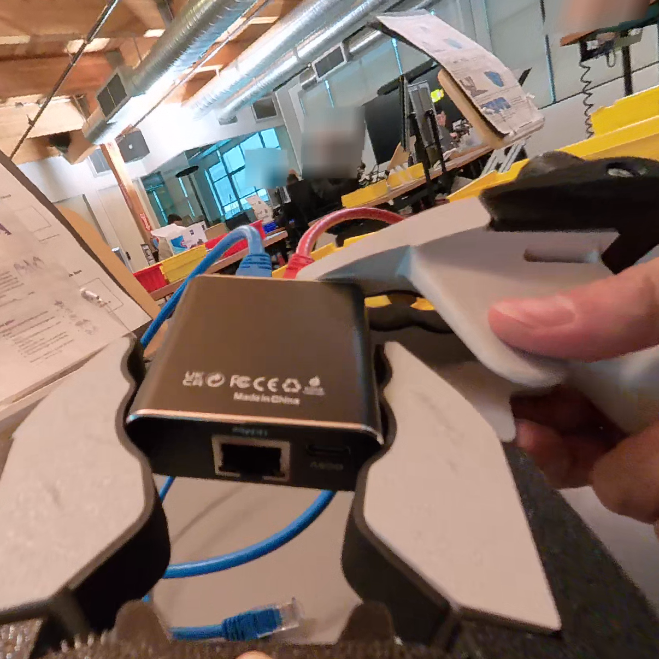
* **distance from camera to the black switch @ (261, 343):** 0.103 m
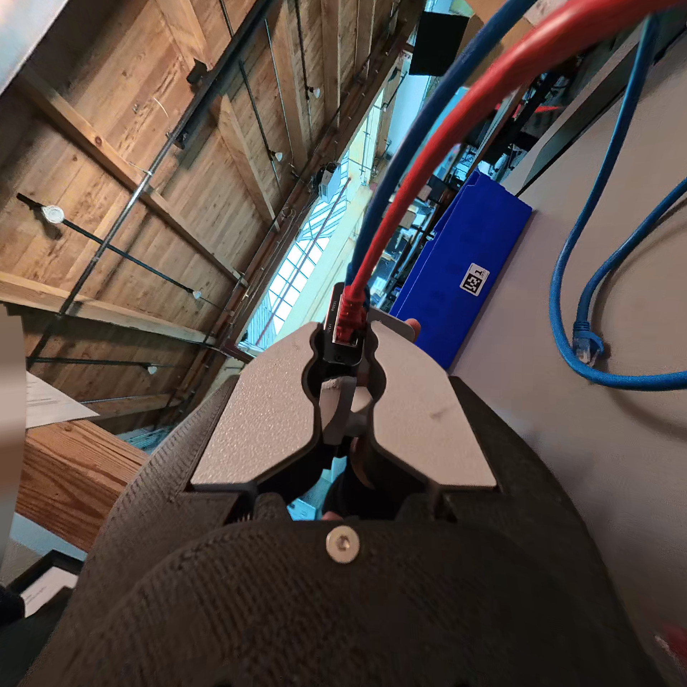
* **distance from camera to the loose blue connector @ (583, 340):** 0.186 m
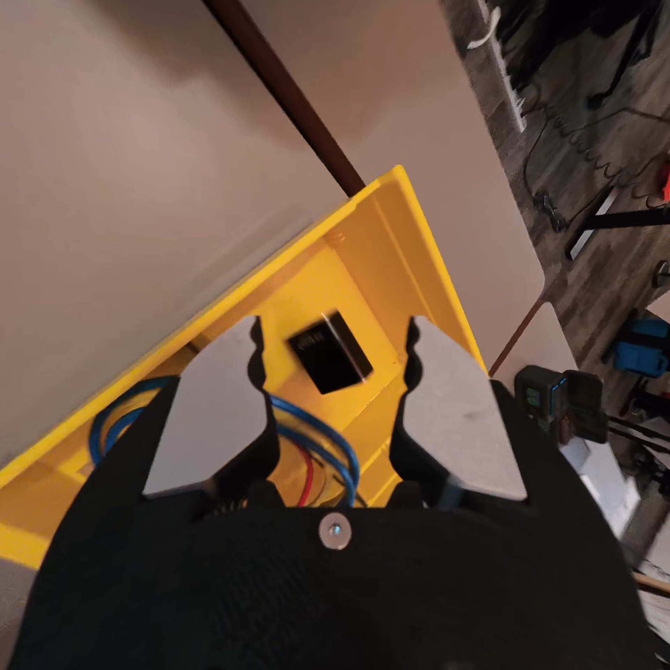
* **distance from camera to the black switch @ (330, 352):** 0.221 m
